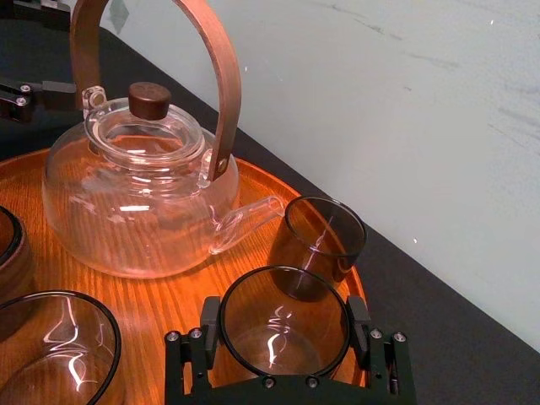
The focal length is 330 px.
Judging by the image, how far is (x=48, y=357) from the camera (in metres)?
0.191

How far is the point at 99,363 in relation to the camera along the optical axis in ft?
0.637

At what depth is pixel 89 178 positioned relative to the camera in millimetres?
211

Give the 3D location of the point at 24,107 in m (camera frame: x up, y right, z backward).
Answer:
(0.060, -0.148, -0.197)

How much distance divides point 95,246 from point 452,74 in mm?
312

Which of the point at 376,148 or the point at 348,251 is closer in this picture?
the point at 348,251

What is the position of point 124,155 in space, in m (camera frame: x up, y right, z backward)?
(0.033, -0.093, -0.208)

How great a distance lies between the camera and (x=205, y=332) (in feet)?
0.509

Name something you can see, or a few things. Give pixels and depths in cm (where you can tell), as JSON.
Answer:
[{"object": "glass", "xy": [282, 324]}, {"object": "round orange-brown tray", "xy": [169, 287], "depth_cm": 24.8}]

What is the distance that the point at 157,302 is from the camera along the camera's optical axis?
237 millimetres

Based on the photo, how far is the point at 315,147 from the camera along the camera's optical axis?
407 mm

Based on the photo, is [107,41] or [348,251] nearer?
[348,251]

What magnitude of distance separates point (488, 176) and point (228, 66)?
24.3cm

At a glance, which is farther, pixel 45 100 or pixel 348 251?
pixel 348 251

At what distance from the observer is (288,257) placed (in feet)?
0.847

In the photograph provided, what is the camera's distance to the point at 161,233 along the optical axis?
0.220 metres

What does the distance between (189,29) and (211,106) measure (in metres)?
0.117

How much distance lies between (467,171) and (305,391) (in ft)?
0.860
